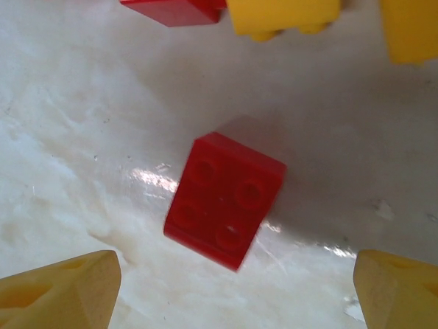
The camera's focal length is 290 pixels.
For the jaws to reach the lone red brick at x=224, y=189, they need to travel 0.004 m to the left, 0.021 m up and 0.012 m forward.
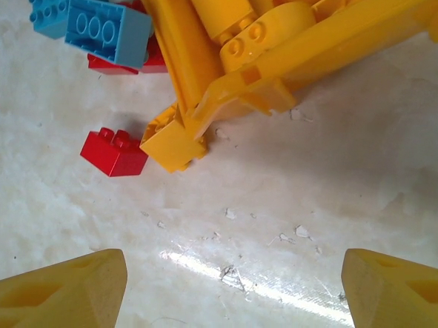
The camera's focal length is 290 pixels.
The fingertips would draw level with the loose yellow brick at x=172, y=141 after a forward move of 0.099 m.
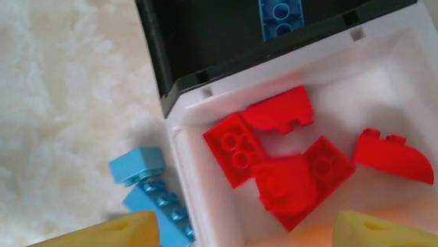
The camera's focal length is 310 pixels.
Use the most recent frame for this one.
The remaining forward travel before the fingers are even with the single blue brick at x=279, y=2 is 0.178 m.
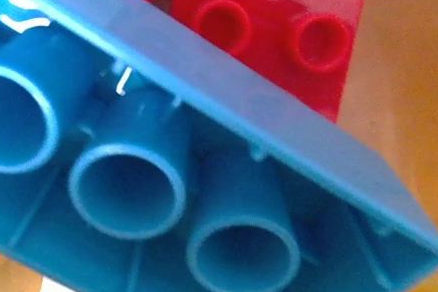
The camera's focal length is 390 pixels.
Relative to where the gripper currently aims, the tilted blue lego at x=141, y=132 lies 0.003 m to the left and 0.049 m up.
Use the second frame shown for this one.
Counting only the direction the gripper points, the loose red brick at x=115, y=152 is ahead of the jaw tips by 0.105 m.
